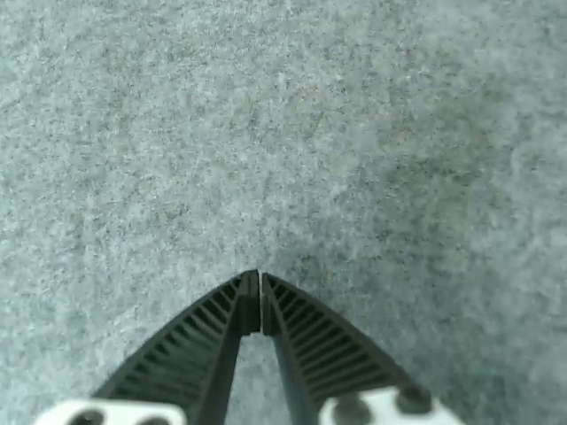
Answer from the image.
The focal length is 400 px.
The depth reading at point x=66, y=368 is sixteen centimetres.
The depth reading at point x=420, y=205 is sixteen centimetres.
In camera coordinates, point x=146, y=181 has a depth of seventeen centimetres.
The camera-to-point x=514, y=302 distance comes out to fourteen centimetres.
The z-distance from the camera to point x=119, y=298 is sixteen centimetres.
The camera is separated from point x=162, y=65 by nineteen centimetres.
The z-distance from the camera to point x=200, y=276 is sixteen centimetres.
